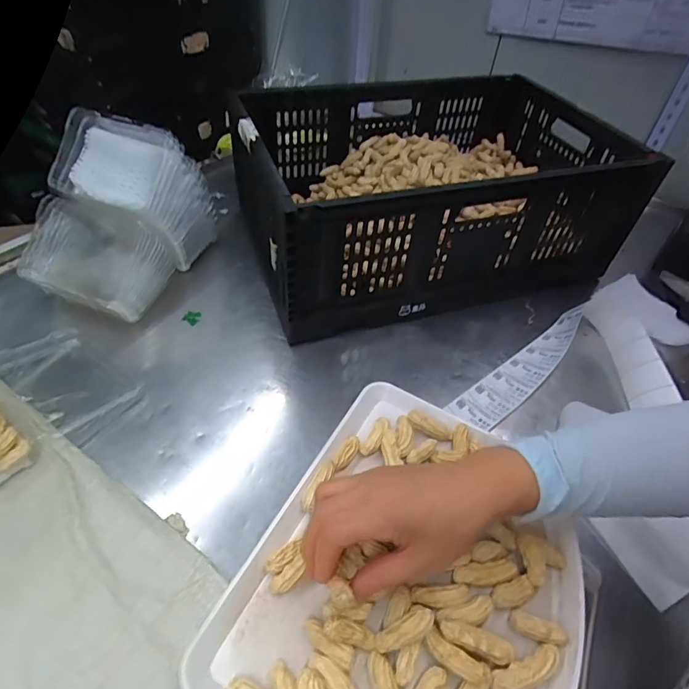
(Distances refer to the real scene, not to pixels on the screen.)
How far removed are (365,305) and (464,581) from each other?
1.319 feet

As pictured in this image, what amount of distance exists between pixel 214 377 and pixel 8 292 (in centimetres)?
37.7

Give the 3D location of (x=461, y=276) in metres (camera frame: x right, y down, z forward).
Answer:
(0.182, -0.106, 0.690)

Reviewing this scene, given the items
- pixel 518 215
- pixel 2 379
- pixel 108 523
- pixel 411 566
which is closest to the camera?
pixel 411 566

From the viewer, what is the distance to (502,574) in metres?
0.338

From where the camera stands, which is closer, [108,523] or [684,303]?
[108,523]

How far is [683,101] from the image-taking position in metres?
0.842

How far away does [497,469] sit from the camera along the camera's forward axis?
30.2cm

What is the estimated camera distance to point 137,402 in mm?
563

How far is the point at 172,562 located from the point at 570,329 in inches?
24.36

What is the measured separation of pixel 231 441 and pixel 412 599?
0.973ft

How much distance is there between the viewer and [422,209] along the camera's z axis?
22.13 inches

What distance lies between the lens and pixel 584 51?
2.637ft

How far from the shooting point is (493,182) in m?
0.563

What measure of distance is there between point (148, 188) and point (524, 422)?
2.011ft

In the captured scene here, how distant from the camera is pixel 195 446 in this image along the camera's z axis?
0.528m

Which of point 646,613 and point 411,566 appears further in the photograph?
point 646,613

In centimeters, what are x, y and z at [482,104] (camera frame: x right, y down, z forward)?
(26.0, -45.3, 83.2)

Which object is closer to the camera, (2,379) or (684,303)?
(2,379)

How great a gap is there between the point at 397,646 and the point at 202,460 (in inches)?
12.13

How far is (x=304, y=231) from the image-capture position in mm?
523

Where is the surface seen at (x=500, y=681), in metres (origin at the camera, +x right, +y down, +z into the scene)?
(0.103, 0.223, 0.295)

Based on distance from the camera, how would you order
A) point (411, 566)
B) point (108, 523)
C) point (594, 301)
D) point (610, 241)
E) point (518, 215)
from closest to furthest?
point (411, 566)
point (108, 523)
point (518, 215)
point (594, 301)
point (610, 241)
